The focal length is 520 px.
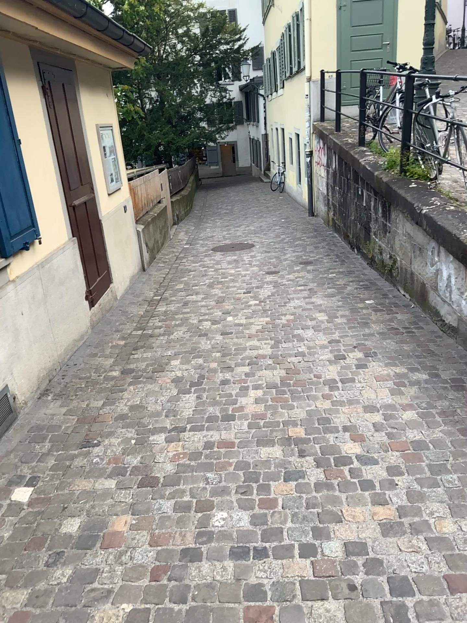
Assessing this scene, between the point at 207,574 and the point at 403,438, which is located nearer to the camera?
the point at 207,574

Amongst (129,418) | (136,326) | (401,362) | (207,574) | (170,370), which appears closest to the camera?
(207,574)

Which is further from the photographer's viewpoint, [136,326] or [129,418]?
[136,326]

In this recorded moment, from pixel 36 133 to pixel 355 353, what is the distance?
2930 mm

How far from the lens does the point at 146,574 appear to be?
1.95 meters

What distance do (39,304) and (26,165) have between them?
992 mm

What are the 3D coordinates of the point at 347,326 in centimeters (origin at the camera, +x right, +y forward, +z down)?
(96, 434, 18)

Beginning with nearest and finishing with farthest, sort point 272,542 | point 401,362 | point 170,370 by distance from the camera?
point 272,542, point 401,362, point 170,370

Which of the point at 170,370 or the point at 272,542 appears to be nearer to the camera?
the point at 272,542

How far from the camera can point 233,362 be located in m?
3.86

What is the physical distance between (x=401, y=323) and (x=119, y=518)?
286 centimetres

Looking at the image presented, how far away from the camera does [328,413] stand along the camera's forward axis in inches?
119

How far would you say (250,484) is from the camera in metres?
2.44

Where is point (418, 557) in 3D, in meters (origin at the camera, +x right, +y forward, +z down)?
(0.69, 1.93, 0.94)

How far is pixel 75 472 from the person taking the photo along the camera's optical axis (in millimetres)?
2650

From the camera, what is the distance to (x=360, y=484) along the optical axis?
2.37 m

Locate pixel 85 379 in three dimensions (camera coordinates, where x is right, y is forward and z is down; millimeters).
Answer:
(-1076, 3787, 547)

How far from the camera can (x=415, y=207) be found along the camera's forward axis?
4.36 meters

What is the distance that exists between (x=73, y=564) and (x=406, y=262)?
12.1 ft

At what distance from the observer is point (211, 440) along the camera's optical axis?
2838mm

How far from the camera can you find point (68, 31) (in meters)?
4.14

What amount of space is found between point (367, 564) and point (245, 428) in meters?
1.13

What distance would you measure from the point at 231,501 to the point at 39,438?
1313 mm
